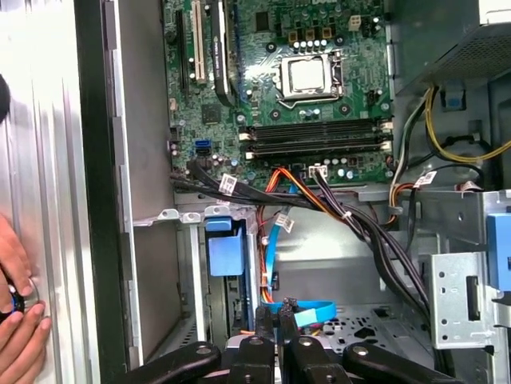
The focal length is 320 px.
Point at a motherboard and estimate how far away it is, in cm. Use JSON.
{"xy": [279, 83], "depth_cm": 34.7}
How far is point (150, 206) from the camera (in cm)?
29.2
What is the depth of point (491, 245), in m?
0.19
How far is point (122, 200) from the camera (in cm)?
20.8
